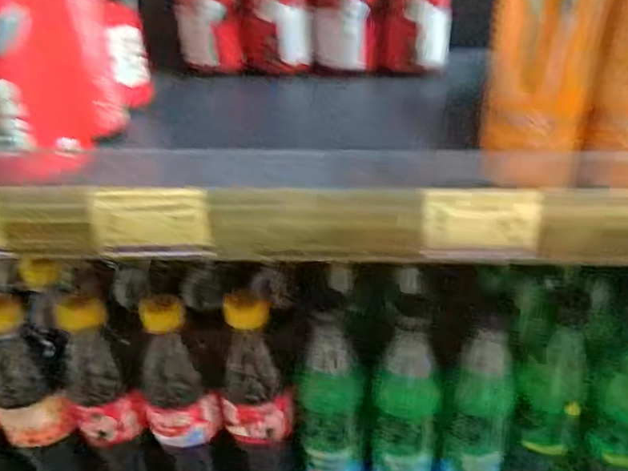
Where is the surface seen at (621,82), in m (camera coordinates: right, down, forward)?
(0.168, -0.084, 0.289)

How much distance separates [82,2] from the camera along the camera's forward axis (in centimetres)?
38.1

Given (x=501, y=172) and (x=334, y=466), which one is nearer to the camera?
(x=501, y=172)

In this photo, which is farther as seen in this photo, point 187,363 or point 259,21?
point 259,21

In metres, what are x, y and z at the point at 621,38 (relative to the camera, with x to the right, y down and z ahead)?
(0.162, -0.103, 0.280)

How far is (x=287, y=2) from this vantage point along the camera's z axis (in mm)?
531

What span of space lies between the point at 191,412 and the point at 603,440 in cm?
34.5

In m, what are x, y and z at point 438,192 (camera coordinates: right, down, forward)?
(0.072, -0.024, 0.311)

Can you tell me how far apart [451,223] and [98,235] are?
20.5cm

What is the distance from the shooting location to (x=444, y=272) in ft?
1.373

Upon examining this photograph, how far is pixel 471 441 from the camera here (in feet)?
1.460

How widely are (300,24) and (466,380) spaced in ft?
1.189

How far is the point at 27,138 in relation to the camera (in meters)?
0.332

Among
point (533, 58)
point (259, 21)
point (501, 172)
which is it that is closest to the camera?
point (533, 58)

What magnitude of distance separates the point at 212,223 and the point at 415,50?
31.2 centimetres

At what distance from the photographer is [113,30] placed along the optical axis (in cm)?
43.5

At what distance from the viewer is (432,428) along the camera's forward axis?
1.481 feet

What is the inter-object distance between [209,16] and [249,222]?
0.964 feet

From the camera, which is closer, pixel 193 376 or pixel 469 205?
pixel 469 205

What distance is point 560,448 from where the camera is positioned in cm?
44.9

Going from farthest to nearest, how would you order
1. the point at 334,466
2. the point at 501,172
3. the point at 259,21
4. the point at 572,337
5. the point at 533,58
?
the point at 259,21 → the point at 334,466 → the point at 572,337 → the point at 501,172 → the point at 533,58

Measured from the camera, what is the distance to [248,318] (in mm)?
417

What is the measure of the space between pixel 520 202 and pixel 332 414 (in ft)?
0.793
